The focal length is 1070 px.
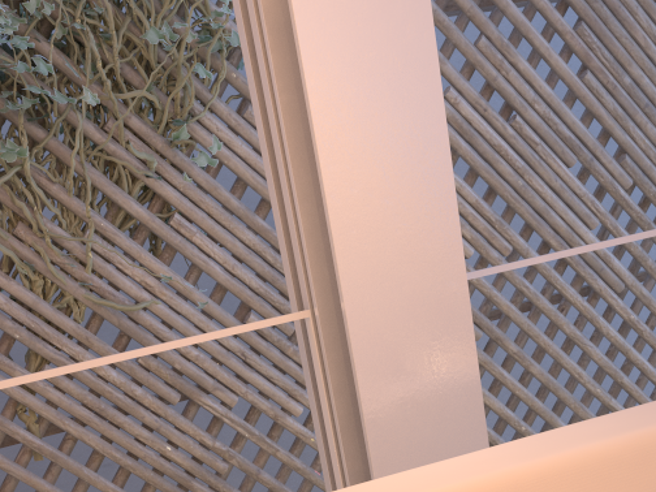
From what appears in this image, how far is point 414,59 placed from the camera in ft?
4.16

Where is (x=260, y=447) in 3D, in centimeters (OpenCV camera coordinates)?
(-17, 49, 287)

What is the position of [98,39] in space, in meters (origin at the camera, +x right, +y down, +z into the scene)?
(-0.51, -0.42, 2.77)

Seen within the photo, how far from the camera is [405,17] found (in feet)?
4.15

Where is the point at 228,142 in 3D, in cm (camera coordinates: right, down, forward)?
(-24, -22, 291)

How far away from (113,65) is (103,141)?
0.50 feet

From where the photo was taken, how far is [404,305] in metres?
1.24

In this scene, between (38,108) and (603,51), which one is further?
(603,51)

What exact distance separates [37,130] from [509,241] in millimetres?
1323

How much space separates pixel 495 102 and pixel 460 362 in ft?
11.8

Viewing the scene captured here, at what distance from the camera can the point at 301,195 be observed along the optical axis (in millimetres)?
1294

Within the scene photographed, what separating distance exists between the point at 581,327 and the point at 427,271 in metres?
2.30

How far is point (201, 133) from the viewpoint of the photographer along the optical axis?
9.42 feet

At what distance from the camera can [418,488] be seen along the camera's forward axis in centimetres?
86

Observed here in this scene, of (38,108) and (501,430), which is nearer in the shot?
(38,108)

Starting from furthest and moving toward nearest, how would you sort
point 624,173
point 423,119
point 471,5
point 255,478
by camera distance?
point 624,173, point 471,5, point 255,478, point 423,119

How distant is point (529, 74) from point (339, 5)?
85.9 inches

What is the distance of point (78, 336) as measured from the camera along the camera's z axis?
2.67 meters

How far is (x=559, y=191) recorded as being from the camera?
3.38m

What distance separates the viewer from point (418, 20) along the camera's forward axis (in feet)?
4.17

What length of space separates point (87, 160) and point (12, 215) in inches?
8.8

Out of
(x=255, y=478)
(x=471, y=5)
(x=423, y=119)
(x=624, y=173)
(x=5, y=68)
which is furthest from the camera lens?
(x=624, y=173)

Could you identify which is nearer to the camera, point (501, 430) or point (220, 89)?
point (220, 89)
